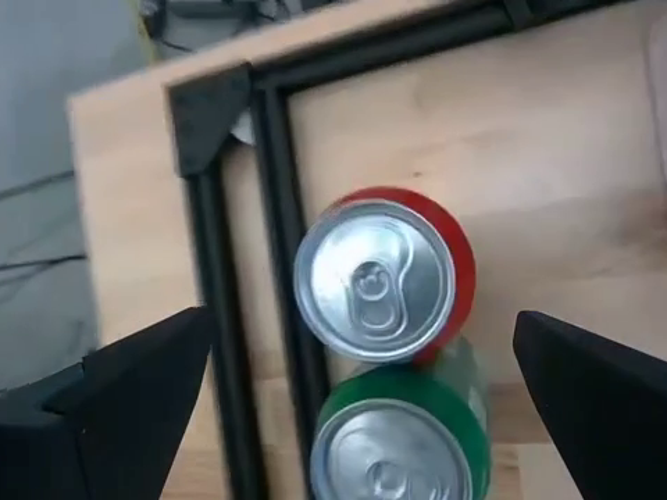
> How far is the black frame rail at [207, 264] located from the surface at [61, 314]? Report lengths in centimeters. Leave out the unit. If it isn't there, say "missing".
137.5
